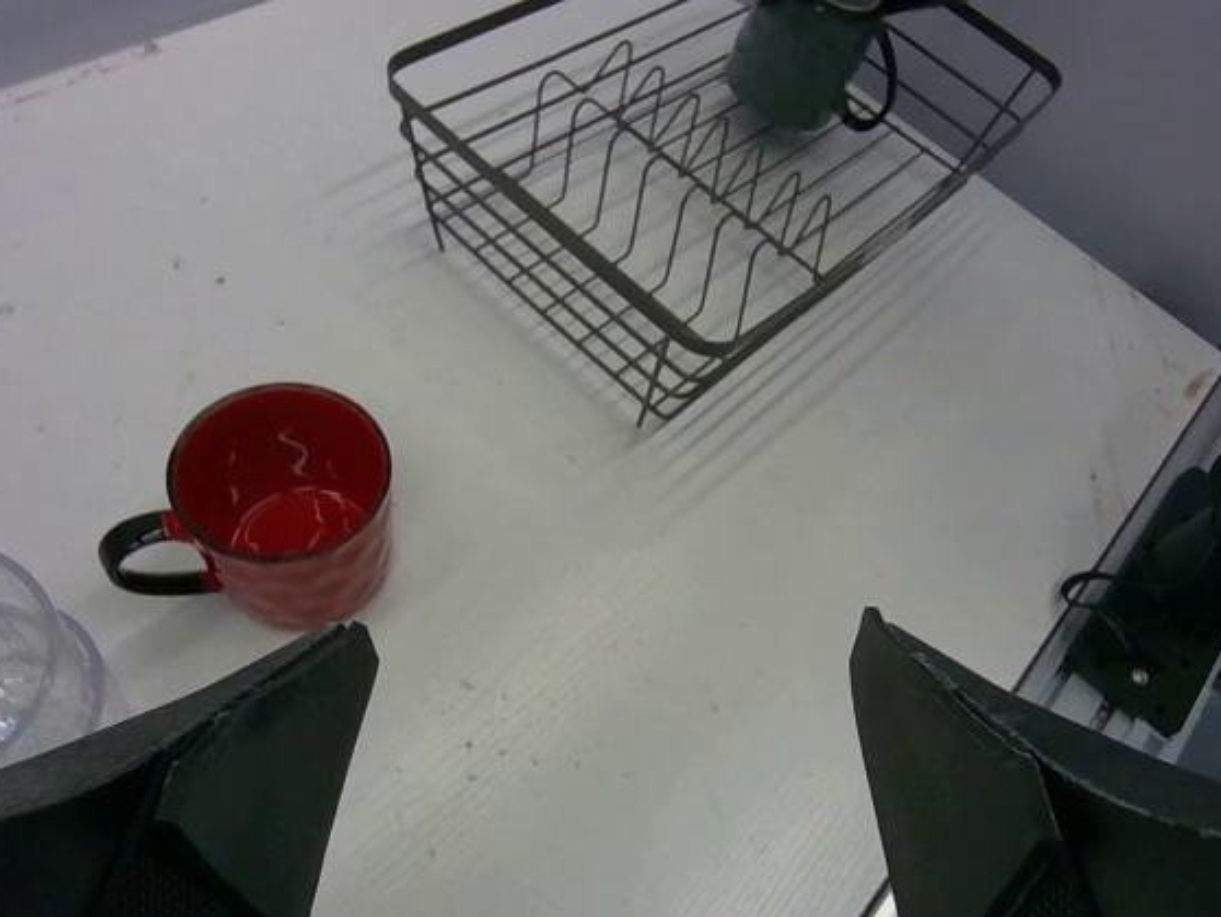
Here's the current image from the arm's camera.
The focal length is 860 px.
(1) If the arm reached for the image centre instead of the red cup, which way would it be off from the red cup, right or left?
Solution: right
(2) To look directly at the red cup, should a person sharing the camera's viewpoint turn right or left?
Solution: left
